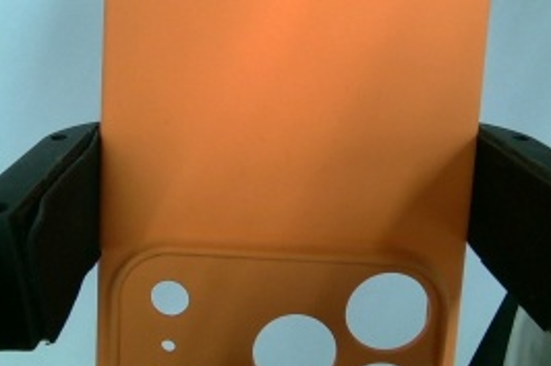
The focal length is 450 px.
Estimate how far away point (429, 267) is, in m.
0.087
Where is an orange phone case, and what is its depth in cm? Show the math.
Pixel: (299, 9)
Edges: (104, 145), (472, 151)
Size in the image = sqrt((472 - 104)**2 + (151 - 145)**2) = 368 px
True size ~ 6.9 cm
Depth = focal length * true size / size in the image = 450 * 6.9 / 368 = 8.4 cm
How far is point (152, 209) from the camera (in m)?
0.083
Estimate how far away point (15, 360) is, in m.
0.202
